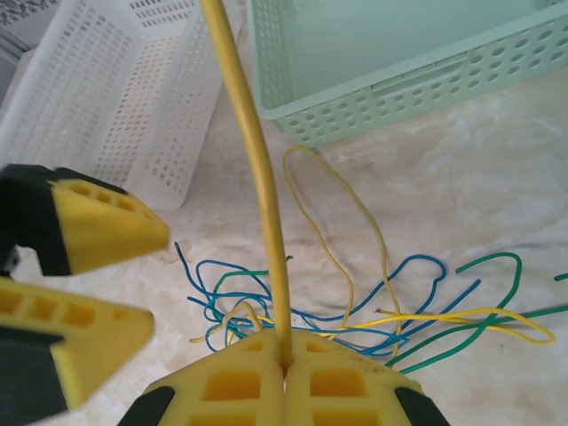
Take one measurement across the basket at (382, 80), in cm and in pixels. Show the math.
Physical span ≈ 24.4 cm
Edge pixels: (253, 73), (546, 73)
Span in the image = 546 − 253 = 293 px
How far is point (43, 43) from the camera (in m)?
0.46
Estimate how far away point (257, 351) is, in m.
0.08
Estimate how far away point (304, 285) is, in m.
0.31
